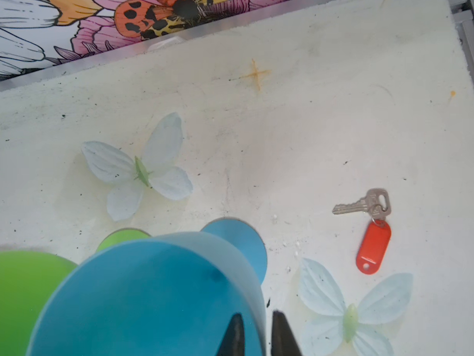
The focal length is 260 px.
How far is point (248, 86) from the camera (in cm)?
26.0
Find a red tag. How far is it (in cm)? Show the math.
Location: (376, 238)
Edge pixels: (364, 272), (383, 220)
Size in pixels = √((383 − 364)² + (272 − 220)²) = 55 px
Real size ≈ 4.9 cm
Depth = focal length × real size / size in pixels = 260 × 4.9 / 55 = 23.2 cm
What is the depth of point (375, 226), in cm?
24.2
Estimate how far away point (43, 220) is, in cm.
26.4
